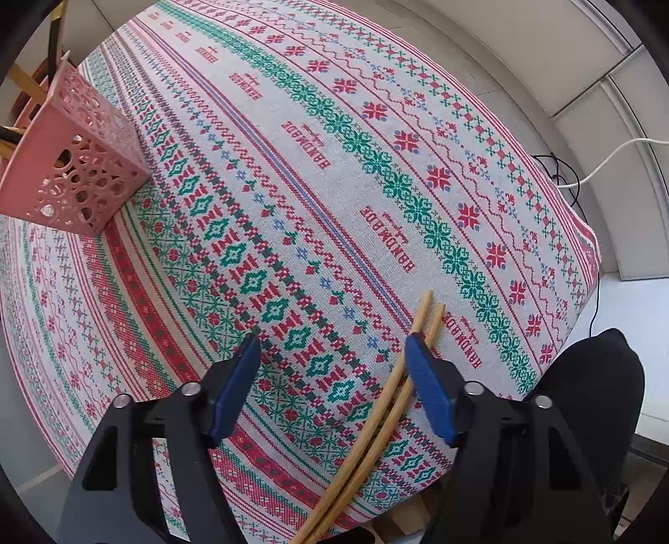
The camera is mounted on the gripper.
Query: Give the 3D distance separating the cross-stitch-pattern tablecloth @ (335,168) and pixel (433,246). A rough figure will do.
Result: About 0.07 meters.
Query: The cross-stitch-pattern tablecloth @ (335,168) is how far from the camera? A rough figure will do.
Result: About 0.13 meters.
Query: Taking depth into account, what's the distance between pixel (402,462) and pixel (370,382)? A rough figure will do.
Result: About 0.06 meters.
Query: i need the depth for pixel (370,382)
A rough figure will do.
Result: About 0.12 meters.
